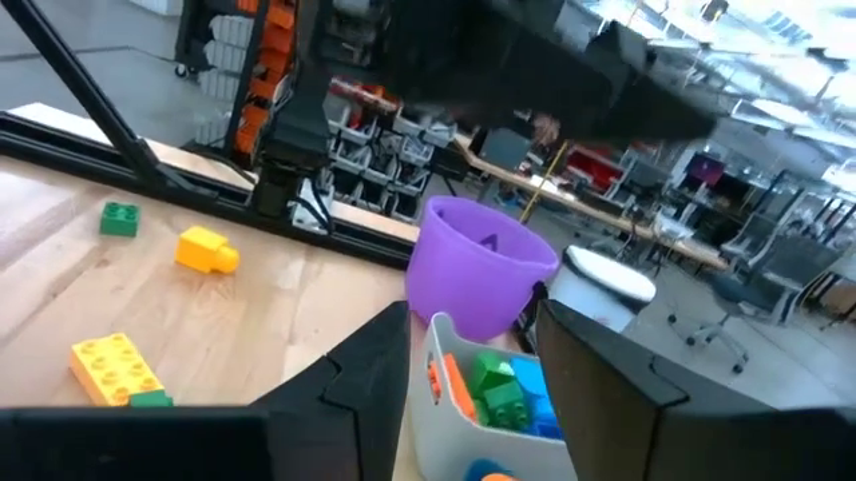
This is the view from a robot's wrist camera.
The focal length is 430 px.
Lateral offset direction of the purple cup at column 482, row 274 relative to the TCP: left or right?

right

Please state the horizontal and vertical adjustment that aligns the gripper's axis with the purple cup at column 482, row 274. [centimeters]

right: 4.6, down: 14.4

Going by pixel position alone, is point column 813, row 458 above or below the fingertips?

below

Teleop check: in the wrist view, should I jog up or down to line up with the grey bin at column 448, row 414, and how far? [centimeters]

down: 17.3

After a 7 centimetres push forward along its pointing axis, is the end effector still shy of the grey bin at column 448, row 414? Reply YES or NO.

YES

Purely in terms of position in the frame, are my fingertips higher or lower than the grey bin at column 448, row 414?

higher

